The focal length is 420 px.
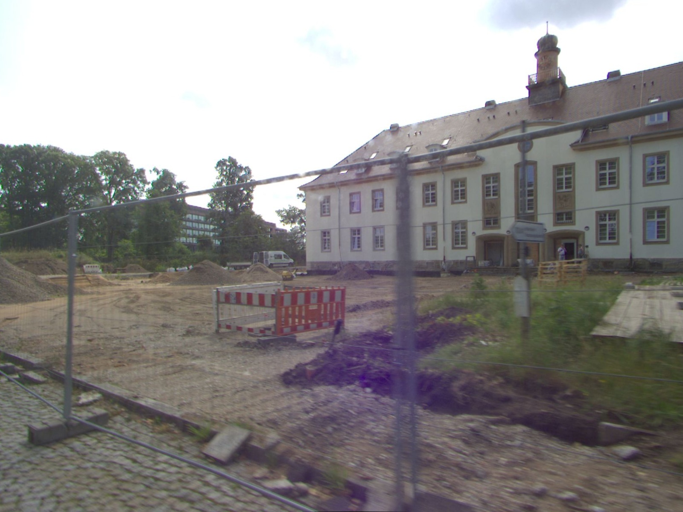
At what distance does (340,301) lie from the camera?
10.2m

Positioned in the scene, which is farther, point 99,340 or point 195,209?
point 99,340

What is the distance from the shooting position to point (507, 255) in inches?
1389

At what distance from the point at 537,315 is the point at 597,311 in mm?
829

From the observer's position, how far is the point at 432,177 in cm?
3982

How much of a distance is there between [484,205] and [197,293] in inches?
983

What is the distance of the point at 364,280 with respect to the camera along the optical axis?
3275cm

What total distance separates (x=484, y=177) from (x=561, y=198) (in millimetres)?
6626

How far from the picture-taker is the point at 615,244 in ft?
99.9

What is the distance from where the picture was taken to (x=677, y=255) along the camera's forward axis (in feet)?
92.5

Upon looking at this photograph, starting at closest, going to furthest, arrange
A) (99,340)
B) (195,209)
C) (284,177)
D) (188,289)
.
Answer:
1. (284,177)
2. (195,209)
3. (99,340)
4. (188,289)

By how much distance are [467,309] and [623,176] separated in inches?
1151

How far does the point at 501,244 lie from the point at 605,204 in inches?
364

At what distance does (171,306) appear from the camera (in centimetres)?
1791

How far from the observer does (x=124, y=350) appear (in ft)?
27.7

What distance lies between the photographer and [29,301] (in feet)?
67.4

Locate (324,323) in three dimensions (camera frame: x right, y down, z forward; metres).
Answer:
(-0.40, 1.53, 9.86)

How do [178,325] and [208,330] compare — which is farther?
[178,325]

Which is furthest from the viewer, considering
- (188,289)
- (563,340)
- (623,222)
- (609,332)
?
(623,222)

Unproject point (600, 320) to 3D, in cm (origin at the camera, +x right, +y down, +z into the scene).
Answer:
(361, 86, 571)

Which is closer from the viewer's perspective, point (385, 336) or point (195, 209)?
point (195, 209)

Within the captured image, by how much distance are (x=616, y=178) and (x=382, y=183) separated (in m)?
20.6

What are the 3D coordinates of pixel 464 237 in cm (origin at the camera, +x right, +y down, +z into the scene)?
(1127, -160, 3793)
